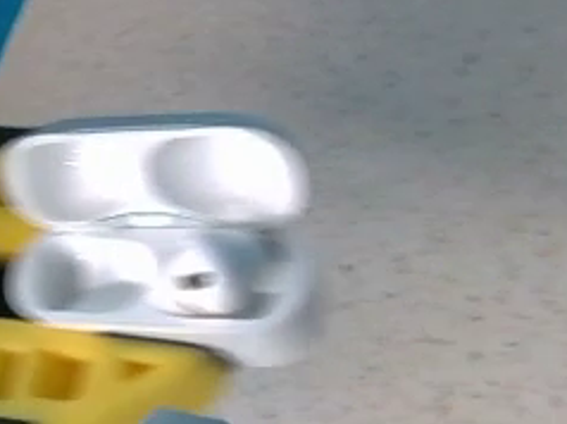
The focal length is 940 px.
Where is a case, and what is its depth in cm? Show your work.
Location: (158, 244)
Opposite edges: (158, 122), (158, 337)
Size in the image = 337 − 122 = 215 px
True size ≈ 3.9 cm
Distance = focal length × true size / size in the image = 940 × 3.9 / 215 = 17.1 cm
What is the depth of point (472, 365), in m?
0.355
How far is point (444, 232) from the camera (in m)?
0.381
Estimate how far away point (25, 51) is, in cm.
68.9
